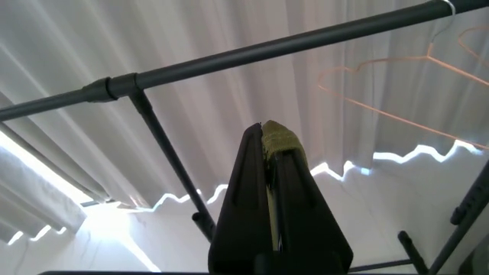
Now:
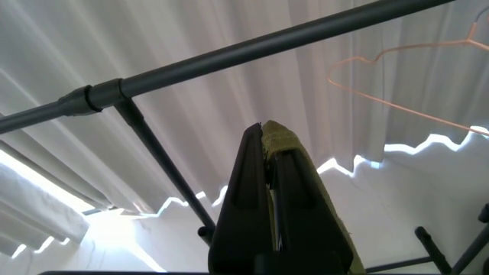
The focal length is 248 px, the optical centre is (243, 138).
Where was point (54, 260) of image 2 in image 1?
[49, 248]
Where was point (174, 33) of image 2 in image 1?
[180, 37]
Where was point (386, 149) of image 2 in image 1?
[375, 156]
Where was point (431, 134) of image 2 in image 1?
[419, 145]
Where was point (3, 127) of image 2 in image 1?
[34, 109]
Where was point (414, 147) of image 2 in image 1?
[402, 156]
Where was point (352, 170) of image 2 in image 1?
[342, 175]
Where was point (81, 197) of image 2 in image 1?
[80, 188]
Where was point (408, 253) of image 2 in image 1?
[390, 255]
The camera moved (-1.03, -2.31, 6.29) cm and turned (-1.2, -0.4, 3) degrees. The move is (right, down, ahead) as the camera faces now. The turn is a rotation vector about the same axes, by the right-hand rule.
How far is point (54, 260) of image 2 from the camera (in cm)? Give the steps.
In image 1: (49, 248)
Lens distortion: small
Corrected for the turn = (49, 248) rotated by (1.2, 0.4, -3) degrees = (59, 251)
Parallax in y = 251 − 260 = -9 px, too small to triangulate
Estimated depth ≈ 151.5 cm
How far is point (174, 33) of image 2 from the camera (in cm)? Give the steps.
In image 1: (180, 37)
Lens distortion: small
Corrected for the turn = (180, 37) rotated by (1.2, 0.4, -3) degrees = (176, 35)
Parallax in x = 176 − 174 = 2 px, too small to triangulate
Estimated depth ≈ 88.3 cm
